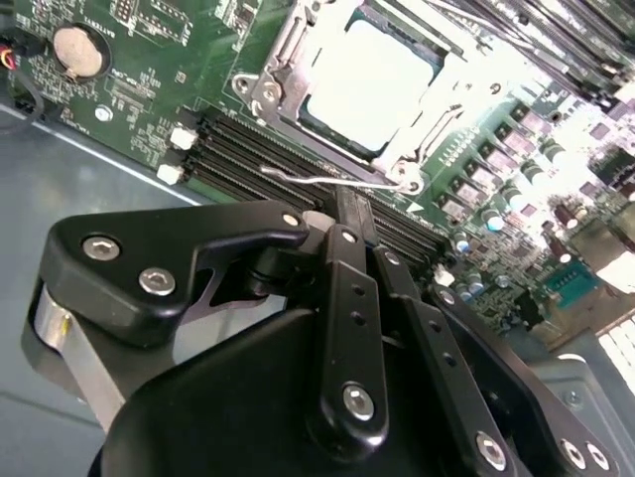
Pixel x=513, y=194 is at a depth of 188 millimetres.
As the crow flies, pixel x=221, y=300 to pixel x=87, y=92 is 140 millimetres.
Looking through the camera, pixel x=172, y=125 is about 187 millimetres away.
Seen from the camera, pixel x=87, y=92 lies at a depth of 181 millimetres.
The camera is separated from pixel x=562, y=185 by 191 millimetres.
